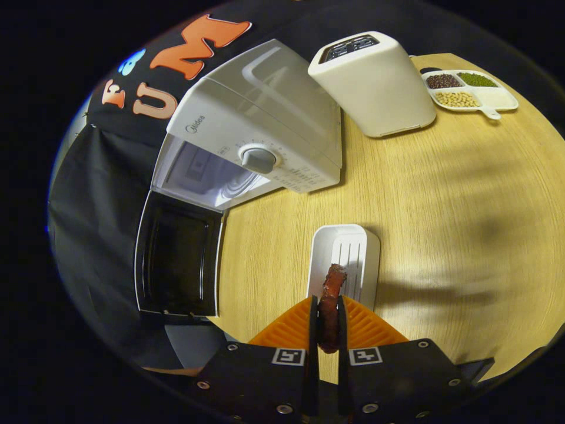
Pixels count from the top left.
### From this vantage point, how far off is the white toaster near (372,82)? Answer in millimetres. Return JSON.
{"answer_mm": 146}

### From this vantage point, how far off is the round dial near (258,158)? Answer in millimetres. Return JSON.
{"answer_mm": 215}

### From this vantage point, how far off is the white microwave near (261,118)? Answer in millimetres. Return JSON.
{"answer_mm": 179}

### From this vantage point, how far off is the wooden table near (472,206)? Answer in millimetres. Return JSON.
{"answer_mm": 142}

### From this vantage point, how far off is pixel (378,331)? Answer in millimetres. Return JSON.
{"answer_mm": 76}

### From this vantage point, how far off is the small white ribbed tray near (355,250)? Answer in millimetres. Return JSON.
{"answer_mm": 228}

